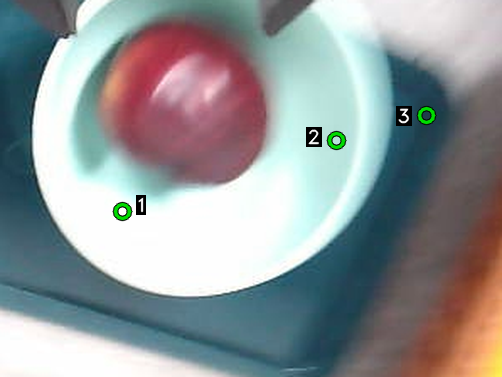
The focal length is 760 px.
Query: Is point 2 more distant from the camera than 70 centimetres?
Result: no
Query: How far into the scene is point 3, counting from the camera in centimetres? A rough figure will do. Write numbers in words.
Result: thirty-five centimetres
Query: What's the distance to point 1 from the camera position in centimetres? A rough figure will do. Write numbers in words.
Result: twenty-nine centimetres
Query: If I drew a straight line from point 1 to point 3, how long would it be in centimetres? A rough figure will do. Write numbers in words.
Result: fifteen centimetres
